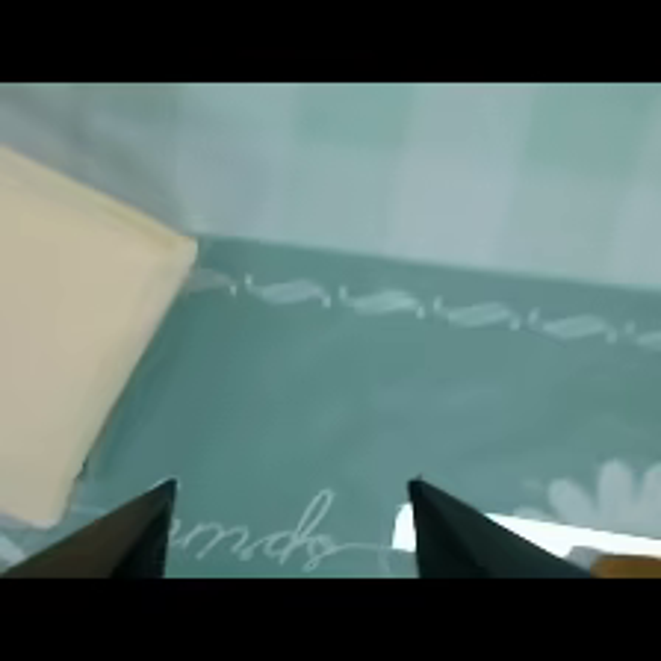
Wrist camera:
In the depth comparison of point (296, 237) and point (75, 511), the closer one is point (296, 237).
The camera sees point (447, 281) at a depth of 0.25 m.
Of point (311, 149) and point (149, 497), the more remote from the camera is point (311, 149).
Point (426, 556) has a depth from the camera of 0.18 m.
